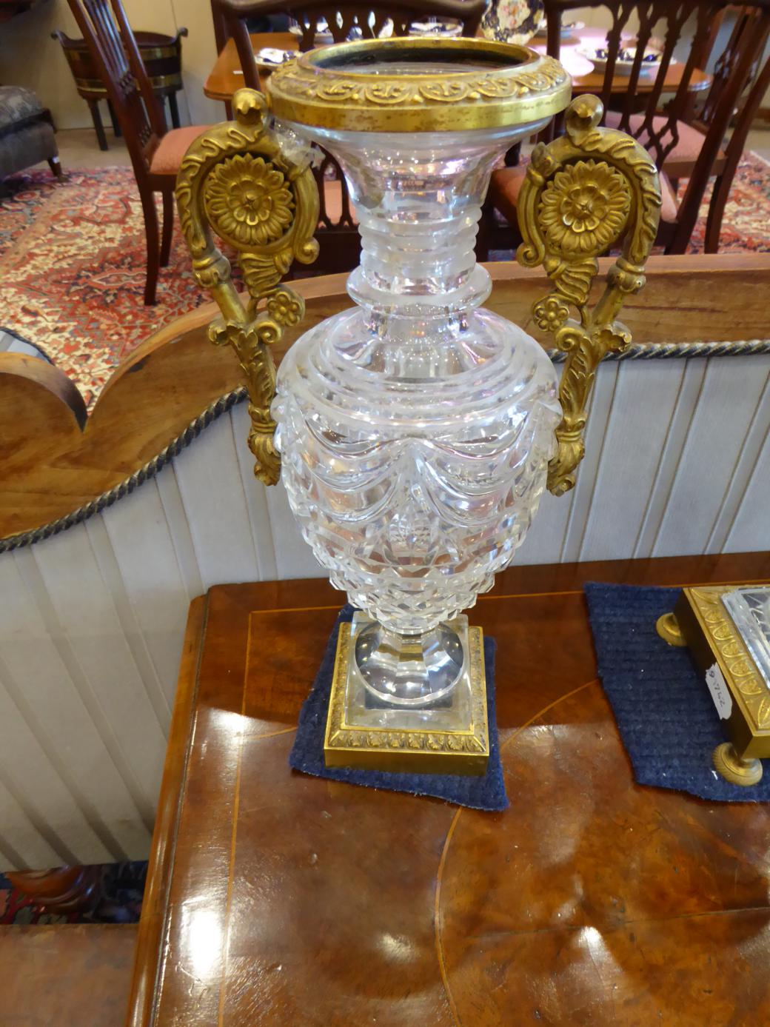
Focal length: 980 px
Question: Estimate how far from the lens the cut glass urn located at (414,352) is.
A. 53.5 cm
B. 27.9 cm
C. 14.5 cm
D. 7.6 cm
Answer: A. 53.5 cm

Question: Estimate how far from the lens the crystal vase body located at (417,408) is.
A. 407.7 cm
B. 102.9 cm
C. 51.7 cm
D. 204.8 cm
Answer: C. 51.7 cm

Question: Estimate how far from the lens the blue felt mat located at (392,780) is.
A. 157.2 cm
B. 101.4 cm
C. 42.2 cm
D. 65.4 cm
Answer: D. 65.4 cm

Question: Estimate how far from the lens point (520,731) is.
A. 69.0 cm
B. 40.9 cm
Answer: A. 69.0 cm

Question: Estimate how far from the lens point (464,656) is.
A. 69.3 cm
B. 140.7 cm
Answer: A. 69.3 cm

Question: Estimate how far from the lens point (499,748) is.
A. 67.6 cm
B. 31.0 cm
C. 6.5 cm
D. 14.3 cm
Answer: A. 67.6 cm

